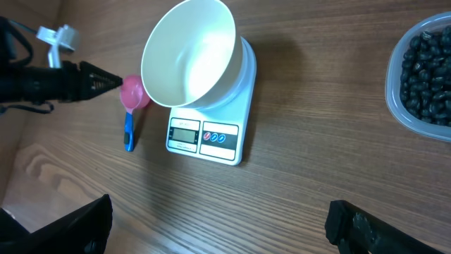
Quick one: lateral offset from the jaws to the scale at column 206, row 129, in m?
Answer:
0.030 metres left, approximately.
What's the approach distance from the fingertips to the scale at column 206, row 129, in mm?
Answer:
Roughly 271 millimetres.
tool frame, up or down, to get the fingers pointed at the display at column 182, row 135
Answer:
It's down.
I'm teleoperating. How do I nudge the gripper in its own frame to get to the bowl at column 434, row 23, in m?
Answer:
Shift 0.196 metres right, 0.071 metres up and 0.162 metres forward.
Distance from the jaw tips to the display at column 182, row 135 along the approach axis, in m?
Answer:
Still 0.289 metres.
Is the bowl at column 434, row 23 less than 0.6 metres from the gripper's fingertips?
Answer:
Yes
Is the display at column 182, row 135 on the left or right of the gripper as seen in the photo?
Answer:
Left, that's it.
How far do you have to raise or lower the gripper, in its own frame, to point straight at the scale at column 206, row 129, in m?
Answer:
The gripper should go 0.090 metres down.
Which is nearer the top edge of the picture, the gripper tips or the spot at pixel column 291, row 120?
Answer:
The spot at pixel column 291, row 120 is closer to the top edge than the gripper tips.
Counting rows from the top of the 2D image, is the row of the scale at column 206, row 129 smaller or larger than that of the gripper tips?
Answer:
The row number is smaller for the scale at column 206, row 129.
